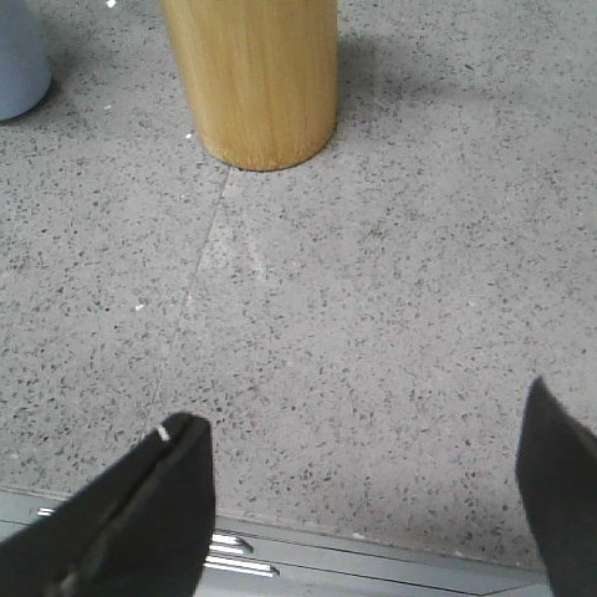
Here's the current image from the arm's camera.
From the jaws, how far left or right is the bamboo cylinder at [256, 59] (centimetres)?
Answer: 4.6 cm to the left
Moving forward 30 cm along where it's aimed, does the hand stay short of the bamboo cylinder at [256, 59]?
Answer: no
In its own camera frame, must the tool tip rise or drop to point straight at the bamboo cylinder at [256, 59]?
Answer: up
